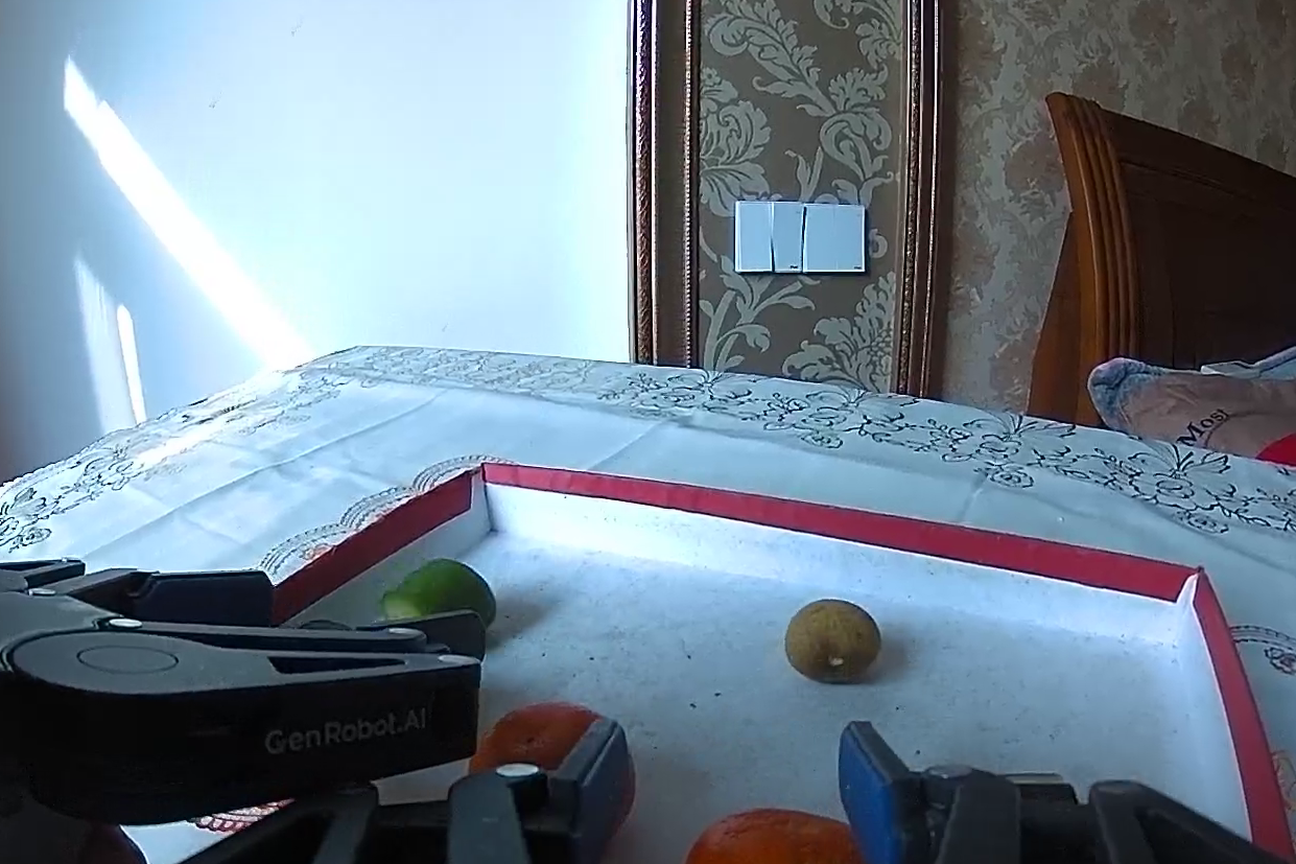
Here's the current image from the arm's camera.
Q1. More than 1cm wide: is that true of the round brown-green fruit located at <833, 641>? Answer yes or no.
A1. Yes.

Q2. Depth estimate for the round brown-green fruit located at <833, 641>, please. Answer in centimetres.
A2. 24.9

